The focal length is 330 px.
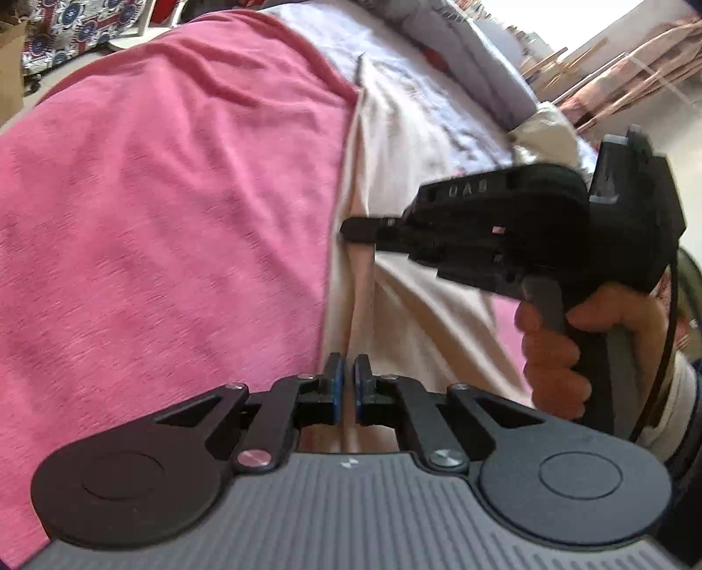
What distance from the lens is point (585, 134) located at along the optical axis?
1.643m

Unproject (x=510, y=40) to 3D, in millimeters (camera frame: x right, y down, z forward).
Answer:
(781, -1229, 1160)

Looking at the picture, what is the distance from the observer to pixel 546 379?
13.4 centimetres

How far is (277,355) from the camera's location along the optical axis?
146 millimetres

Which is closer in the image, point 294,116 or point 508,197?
point 508,197

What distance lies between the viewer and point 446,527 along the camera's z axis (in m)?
0.041

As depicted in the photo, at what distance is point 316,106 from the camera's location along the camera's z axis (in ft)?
0.832

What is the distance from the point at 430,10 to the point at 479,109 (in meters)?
0.295

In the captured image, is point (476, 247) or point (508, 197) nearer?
point (508, 197)

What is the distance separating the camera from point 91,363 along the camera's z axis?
89 mm

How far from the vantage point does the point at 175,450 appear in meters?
0.056

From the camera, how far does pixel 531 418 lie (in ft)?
0.229

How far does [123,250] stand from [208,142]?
86mm

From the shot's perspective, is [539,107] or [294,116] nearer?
[294,116]

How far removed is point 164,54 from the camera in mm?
158

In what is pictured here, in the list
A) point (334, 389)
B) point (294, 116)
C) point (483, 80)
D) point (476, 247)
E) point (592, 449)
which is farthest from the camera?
point (483, 80)

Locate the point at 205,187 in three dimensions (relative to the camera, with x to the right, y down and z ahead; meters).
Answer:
(-0.077, -0.051, 0.153)

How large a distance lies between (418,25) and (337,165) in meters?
0.691

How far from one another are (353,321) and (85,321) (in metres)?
0.135

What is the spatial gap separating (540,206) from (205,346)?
14.1 centimetres

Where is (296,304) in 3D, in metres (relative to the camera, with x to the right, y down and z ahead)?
(-0.029, 0.009, 0.164)

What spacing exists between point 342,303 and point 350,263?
2.9 centimetres

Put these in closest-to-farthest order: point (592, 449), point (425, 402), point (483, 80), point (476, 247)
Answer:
point (592, 449), point (425, 402), point (476, 247), point (483, 80)
